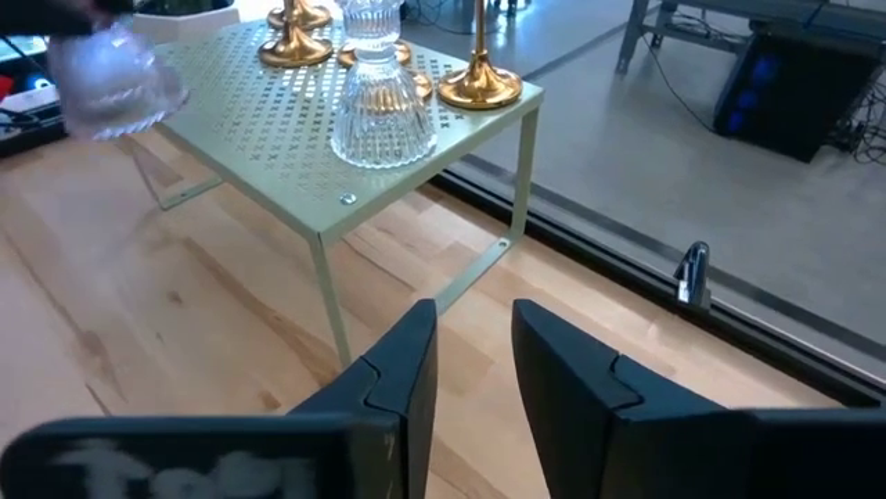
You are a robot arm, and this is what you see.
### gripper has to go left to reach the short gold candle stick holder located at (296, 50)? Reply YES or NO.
YES

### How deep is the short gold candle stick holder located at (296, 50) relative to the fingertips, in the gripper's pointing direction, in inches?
13.1 inches ahead.

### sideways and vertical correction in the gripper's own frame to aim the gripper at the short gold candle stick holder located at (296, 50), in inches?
Shift 5.4 inches left and 3.1 inches up.

